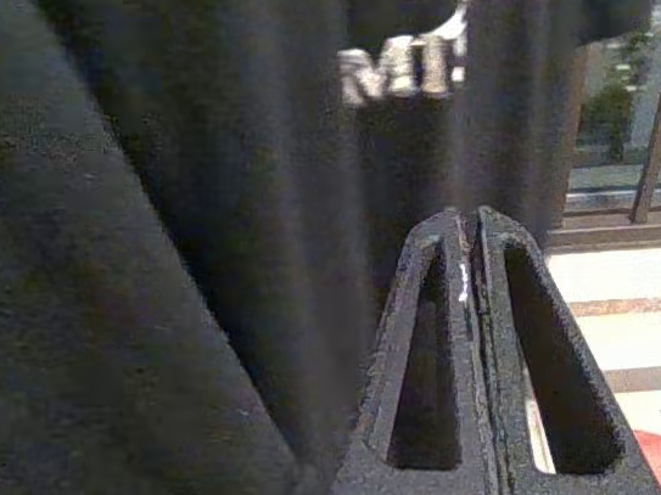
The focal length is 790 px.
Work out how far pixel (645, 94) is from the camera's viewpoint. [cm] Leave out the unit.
101.8
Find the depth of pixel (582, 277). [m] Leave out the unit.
1.143
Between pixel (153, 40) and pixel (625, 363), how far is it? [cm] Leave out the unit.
118.8
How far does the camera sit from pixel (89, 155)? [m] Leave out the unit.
0.216
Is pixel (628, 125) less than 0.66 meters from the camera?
nope
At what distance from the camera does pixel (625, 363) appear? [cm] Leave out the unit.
126.7
